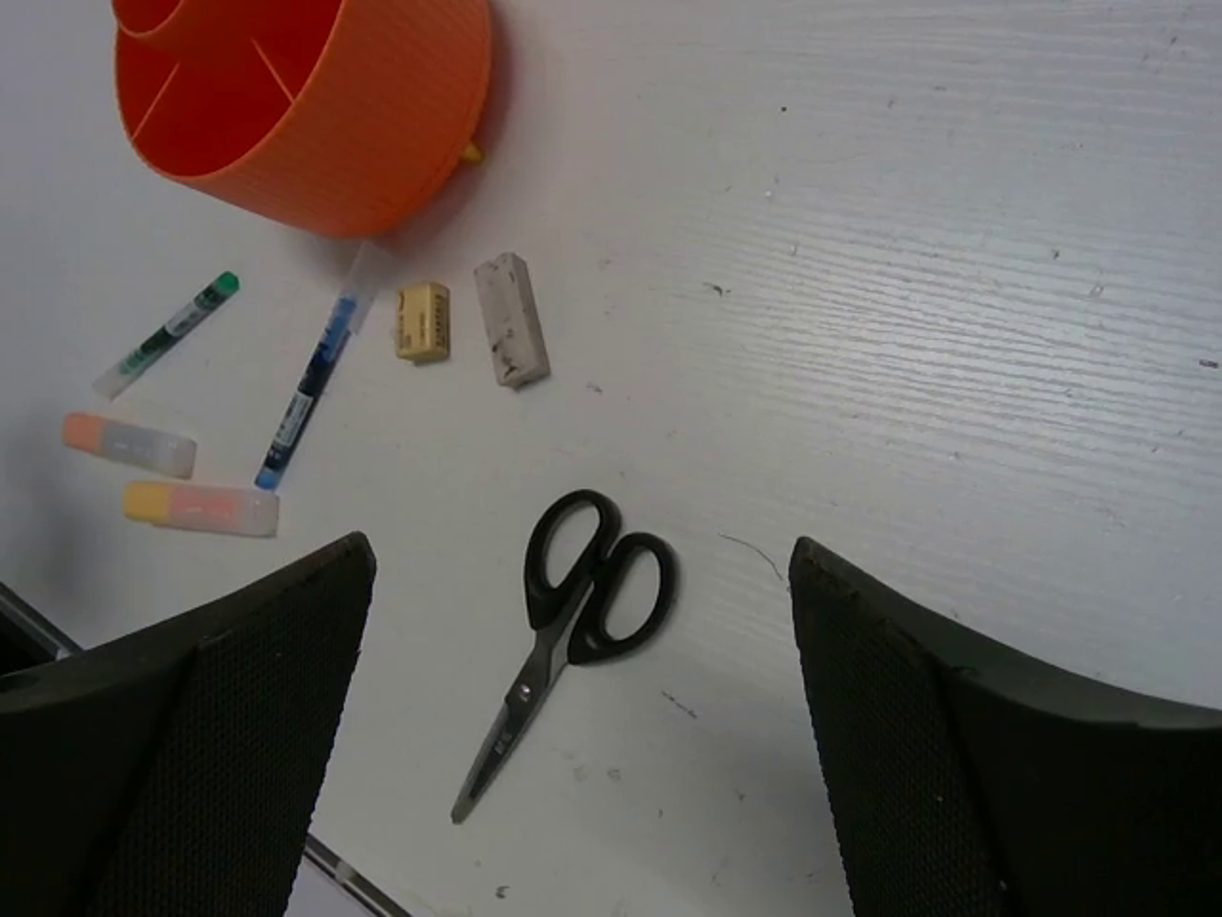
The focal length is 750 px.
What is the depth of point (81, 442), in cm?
46.5
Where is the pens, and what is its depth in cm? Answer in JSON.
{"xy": [312, 384], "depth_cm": 37.7}
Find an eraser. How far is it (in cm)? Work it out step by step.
Position in the image: (422, 321)
Opposite edges: (421, 283), (421, 363)
Size in the image = 363 − 283 = 80 px
Real size ≈ 3.6 cm
Depth = focal length × real size ÷ size in the image = 750 × 3.6 ÷ 80 = 33.8 cm
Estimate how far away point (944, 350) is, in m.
0.24
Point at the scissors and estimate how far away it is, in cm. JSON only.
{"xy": [573, 621], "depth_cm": 29.6}
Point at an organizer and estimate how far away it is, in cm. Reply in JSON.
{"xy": [306, 98], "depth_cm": 26.0}
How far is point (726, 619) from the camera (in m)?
0.27
